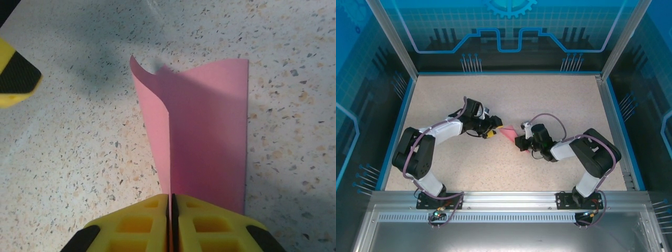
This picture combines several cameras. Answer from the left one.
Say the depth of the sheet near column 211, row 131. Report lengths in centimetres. 12.3 centimetres
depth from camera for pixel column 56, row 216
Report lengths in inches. 6.2 inches
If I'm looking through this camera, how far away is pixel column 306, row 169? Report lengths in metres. 0.093 metres
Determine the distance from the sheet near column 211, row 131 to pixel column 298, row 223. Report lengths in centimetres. 6.1 centimetres
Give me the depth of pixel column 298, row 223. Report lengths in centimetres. 8.7 centimetres
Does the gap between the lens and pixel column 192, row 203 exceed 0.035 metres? yep
